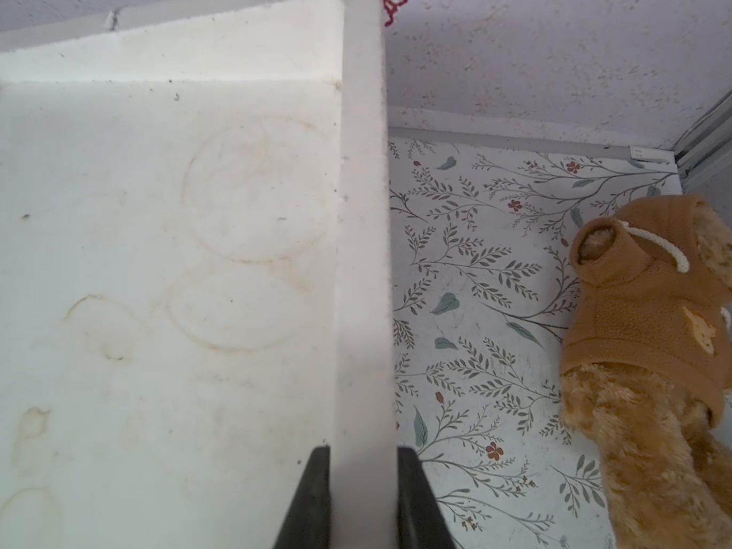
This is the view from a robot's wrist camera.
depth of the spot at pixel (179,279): 129mm
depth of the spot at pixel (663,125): 442mm
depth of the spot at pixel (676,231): 304mm
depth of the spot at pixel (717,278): 289mm
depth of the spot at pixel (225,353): 119mm
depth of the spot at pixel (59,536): 105mm
